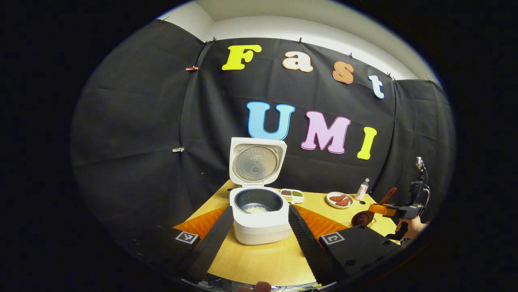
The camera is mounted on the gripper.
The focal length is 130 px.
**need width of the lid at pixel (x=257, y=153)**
Close to 23.2 cm.

